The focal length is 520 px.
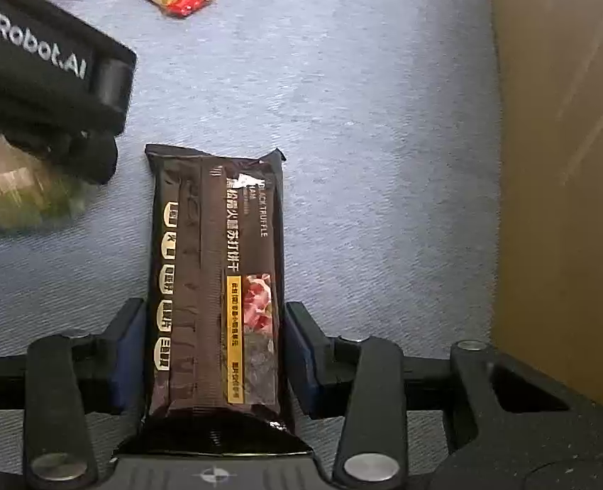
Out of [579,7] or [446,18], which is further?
[446,18]

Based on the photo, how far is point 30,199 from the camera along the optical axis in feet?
0.493

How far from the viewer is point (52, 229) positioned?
0.179 meters

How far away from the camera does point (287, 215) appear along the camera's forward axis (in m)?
0.191

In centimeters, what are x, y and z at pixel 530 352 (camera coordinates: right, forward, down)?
(6.6, 14.1, 3.1)

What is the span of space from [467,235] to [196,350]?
114 millimetres

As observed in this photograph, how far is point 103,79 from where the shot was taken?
0.111 metres

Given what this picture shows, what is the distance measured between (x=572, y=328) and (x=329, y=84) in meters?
0.148

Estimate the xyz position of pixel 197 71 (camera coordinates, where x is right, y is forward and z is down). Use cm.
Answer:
(-4.5, 22.2, -7.6)

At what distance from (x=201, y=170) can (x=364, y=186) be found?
7.0cm

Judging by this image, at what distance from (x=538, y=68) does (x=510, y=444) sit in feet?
0.517

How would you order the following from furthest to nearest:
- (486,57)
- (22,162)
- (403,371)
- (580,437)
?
(486,57), (22,162), (403,371), (580,437)

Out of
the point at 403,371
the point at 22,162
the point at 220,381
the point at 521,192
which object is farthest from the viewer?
the point at 521,192

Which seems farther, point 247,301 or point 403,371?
point 247,301

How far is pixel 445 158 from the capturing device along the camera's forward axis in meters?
0.209

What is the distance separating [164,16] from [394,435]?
0.232 metres

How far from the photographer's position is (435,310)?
17.9 cm

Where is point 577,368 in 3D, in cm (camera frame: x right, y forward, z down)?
(6.6, 11.1, 3.0)

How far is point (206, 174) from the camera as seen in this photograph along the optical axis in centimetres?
15.3

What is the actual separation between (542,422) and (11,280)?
170 mm

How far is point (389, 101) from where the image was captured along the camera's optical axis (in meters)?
0.220

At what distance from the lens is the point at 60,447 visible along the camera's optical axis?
0.060m

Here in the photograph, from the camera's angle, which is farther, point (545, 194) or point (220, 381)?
point (545, 194)
